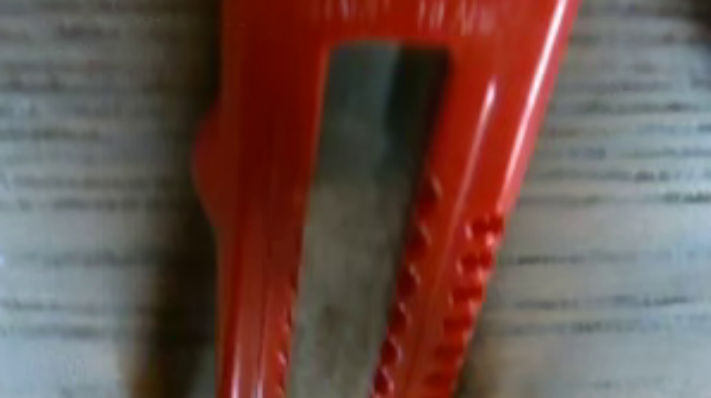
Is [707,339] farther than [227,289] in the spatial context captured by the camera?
Yes

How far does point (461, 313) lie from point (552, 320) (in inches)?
0.84

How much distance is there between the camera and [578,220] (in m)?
0.079

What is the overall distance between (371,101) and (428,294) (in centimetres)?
1.9

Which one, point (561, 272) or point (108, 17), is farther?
point (561, 272)

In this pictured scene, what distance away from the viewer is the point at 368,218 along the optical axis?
6.7 cm

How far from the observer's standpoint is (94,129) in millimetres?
69

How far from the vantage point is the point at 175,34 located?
63mm

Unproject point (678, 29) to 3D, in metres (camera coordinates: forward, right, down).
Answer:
(0.066, 0.027, -0.014)

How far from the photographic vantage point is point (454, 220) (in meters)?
0.064

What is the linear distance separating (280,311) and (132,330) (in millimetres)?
25

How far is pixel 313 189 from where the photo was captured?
65mm

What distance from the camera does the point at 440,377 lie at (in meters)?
0.077

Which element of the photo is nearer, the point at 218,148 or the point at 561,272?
the point at 218,148

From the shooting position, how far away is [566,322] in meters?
0.089

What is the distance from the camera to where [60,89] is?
0.067 m

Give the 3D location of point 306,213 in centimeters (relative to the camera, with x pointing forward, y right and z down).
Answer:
(6.4, -0.4, 0.1)

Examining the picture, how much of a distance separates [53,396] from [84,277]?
22 mm

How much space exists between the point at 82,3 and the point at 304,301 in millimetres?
33

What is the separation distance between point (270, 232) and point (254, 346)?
0.045 ft

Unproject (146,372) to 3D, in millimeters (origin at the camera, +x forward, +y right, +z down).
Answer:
(91, -25, 21)
